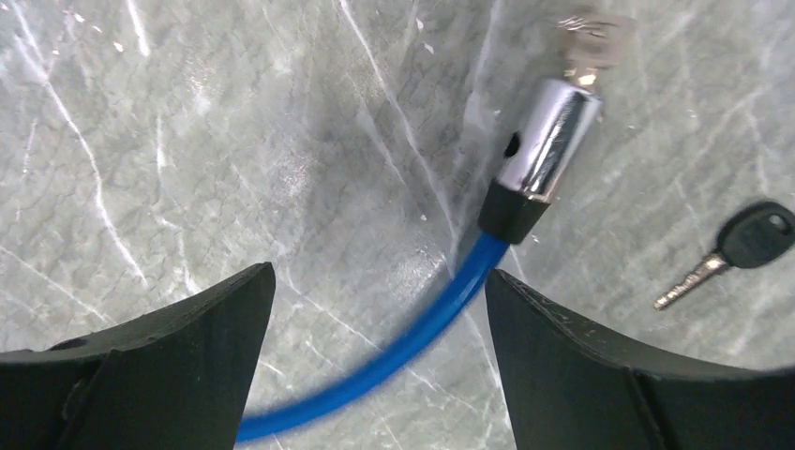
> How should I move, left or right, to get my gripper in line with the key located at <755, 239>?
The key located at <755, 239>? right.
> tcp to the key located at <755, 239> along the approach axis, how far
Approximately 2.4 centimeters.
